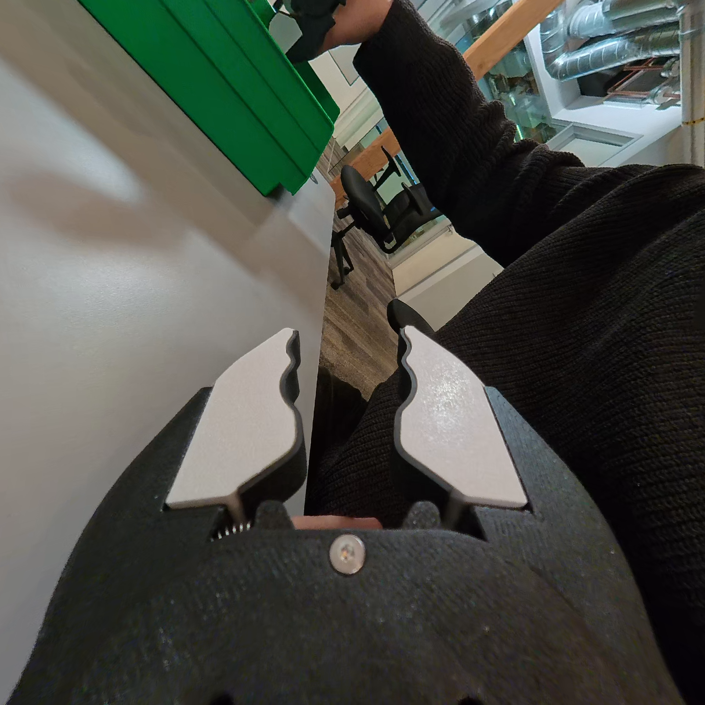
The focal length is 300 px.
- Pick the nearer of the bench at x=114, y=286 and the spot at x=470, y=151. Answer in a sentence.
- Out of the bench at x=114, y=286 and the spot at x=470, y=151, closest to the camera is the bench at x=114, y=286.
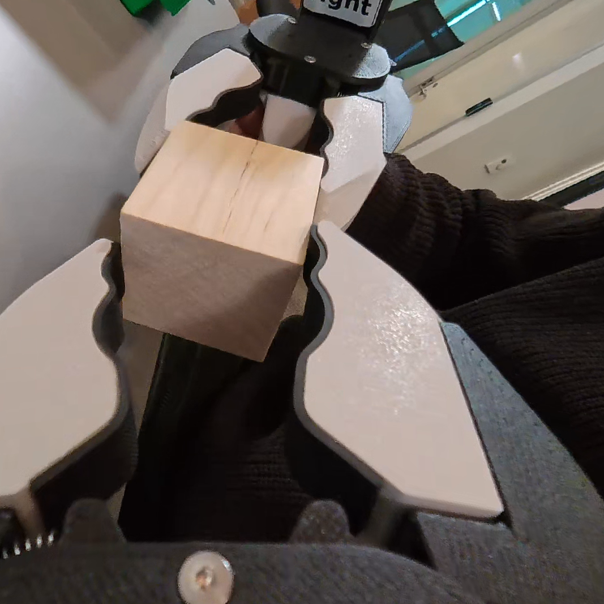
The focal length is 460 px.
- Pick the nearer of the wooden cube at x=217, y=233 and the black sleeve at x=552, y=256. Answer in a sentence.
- Out of the wooden cube at x=217, y=233 and the black sleeve at x=552, y=256, closest to the camera is the wooden cube.
